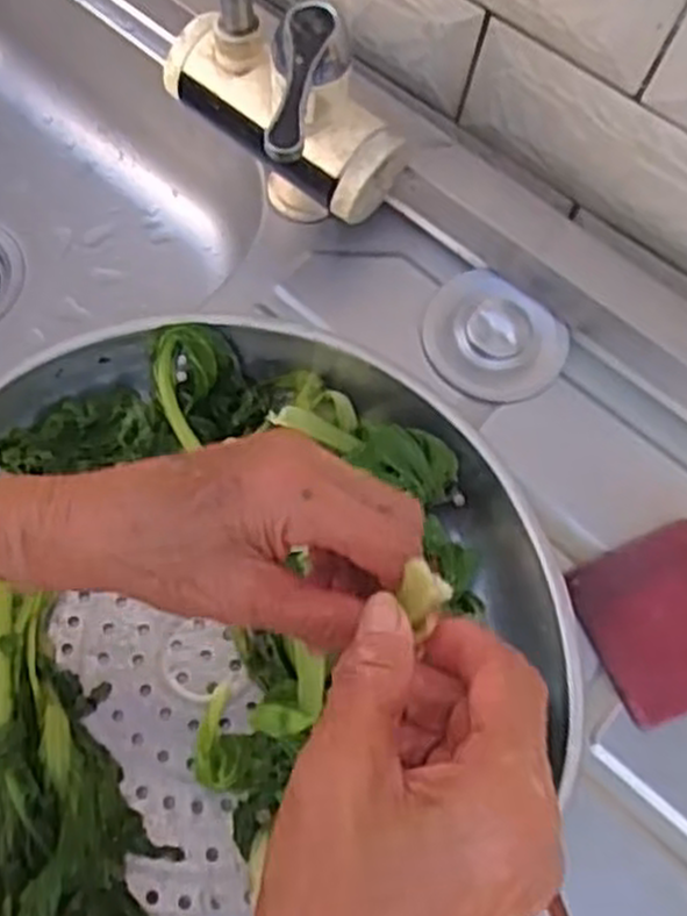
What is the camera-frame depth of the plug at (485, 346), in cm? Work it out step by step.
Edge pixels: (430, 300), (553, 382)
True size across the view ≈ 8.8 cm
Apparent size = √((553 - 430)² + (382 - 300)²) = 148 px
Focal length ≈ 930 px
Depth = focal length · true size / apparent size = 930 · 8.8 / 148 = 55.3 cm
